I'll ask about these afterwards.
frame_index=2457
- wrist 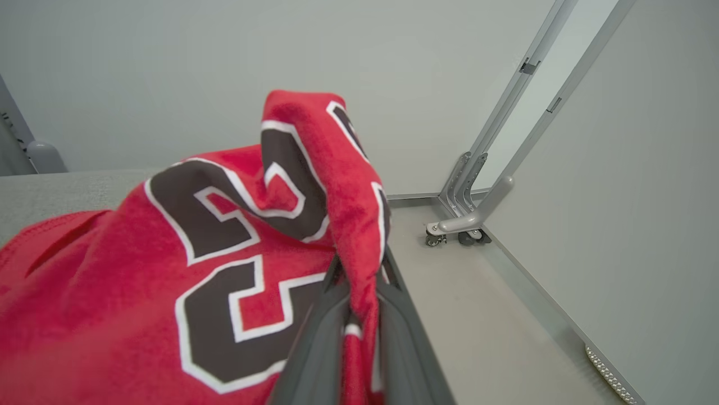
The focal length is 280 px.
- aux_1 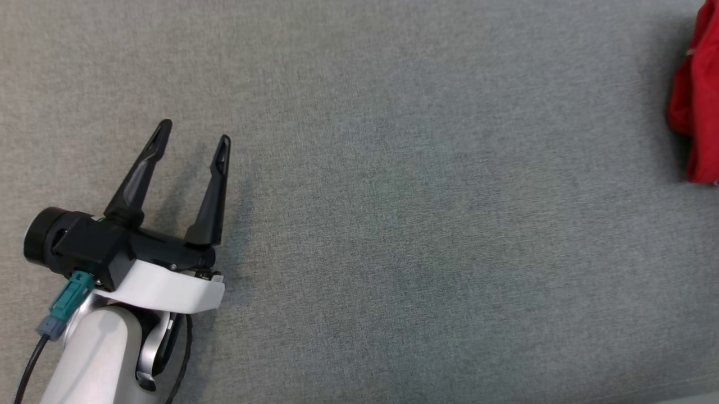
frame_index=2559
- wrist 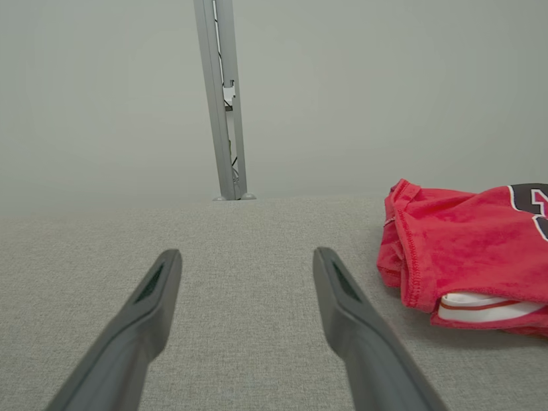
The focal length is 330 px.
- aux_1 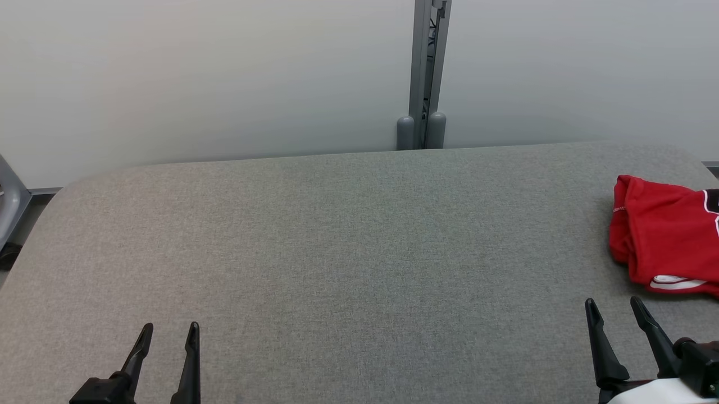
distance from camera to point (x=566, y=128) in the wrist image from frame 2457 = 20 in
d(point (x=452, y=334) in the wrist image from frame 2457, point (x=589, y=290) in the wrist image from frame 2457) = 11 in
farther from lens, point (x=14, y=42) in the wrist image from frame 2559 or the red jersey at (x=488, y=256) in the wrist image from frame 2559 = Point (x=14, y=42) in the wrist image from frame 2559
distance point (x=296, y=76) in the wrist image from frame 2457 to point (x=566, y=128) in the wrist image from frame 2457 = 20 in
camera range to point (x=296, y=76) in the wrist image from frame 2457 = 20 in
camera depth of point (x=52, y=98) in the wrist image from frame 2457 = 16 in
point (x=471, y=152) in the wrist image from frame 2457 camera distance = 31 in
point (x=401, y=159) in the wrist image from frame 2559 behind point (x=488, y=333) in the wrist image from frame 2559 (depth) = 21 in
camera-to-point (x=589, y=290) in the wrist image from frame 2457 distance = 21 in
